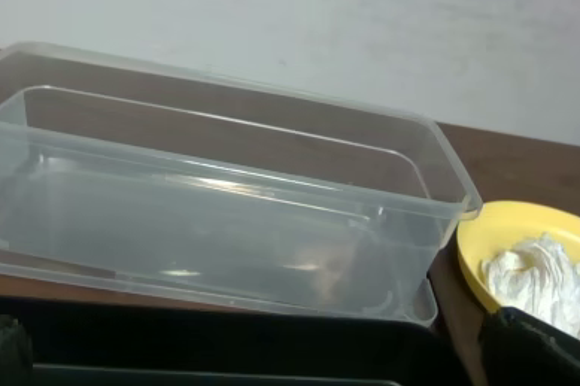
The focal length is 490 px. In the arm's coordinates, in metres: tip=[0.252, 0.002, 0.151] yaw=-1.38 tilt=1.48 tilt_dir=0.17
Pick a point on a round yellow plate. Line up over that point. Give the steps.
Round yellow plate: at (510, 219)
Spot straight below the gripper: below the image
Offset right in the image ≈ 0.261 m
Offset up in the image ≈ 0.276 m
Image right, in the arm's axes = (cos(yaw), sin(yaw)) = (cos(-1.38), sin(-1.38)) = (0.190, -0.982)
Image up, in the arm's axes = (-sin(yaw), cos(yaw)) = (0.982, 0.190)
Move = offset right × image right + offset up × image up = 0.261 × (0.190, -0.982) + 0.276 × (0.982, 0.190) = (0.321, -0.204) m
Goal = tip + move = (0.252, 0.002) + (0.321, -0.204) = (0.573, -0.202) m
Length of the move = √(0.321² + (-0.204)²) = 0.380 m
Lined up before moving (within 0.02 m)? 0.380 ≥ 0.02, so no
